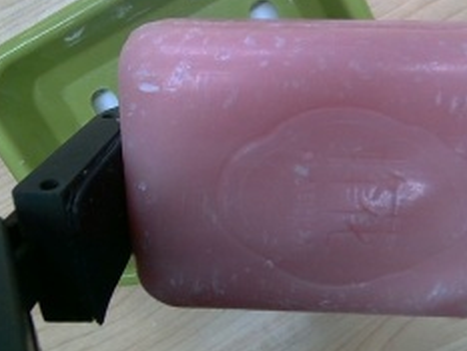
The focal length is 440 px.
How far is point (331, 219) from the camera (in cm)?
6.9
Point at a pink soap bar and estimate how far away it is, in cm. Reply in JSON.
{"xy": [353, 151], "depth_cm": 6.4}
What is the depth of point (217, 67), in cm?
6.1
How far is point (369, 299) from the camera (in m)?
0.074
